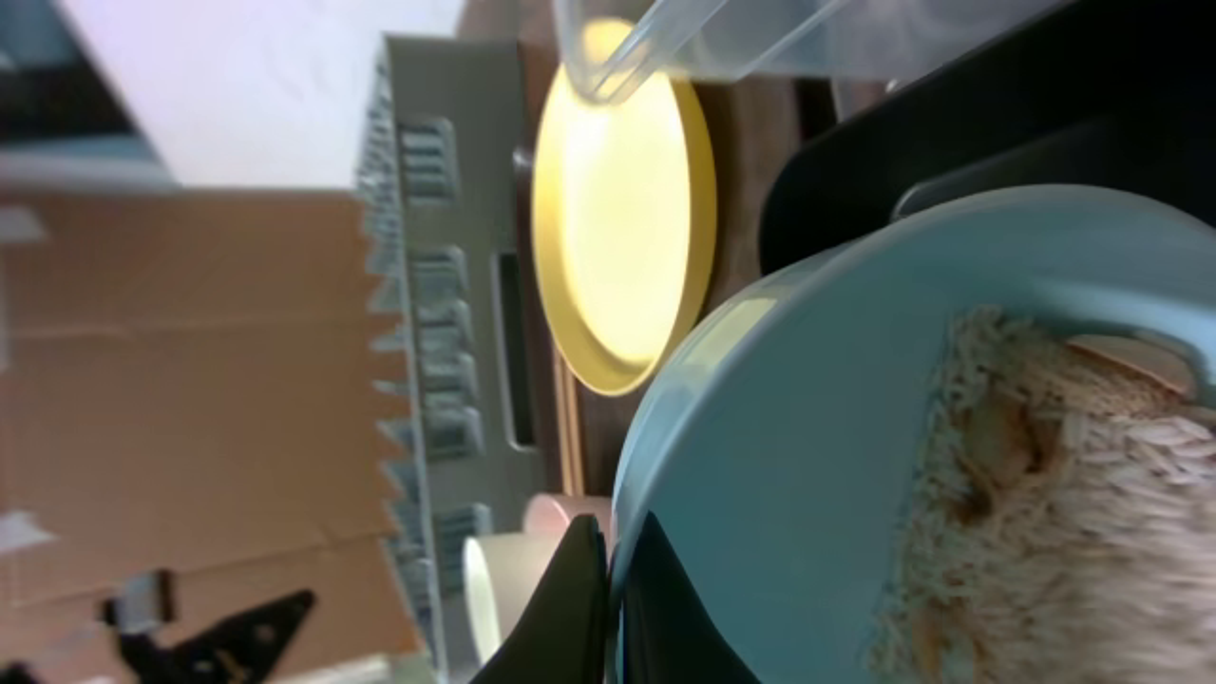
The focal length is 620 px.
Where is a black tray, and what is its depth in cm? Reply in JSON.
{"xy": [1078, 103], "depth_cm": 13.3}
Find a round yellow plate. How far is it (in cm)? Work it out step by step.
Position in the image: (622, 190)
Endpoints: (624, 103), (624, 392)
Apparent size = 392 - 103 = 289 px
Actual size ~ 14.6 cm
Distance = focal length * actual size / apparent size = 620 * 14.6 / 289 = 31.3 cm
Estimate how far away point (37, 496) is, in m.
0.846
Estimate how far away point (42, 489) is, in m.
0.847
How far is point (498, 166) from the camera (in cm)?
46.6
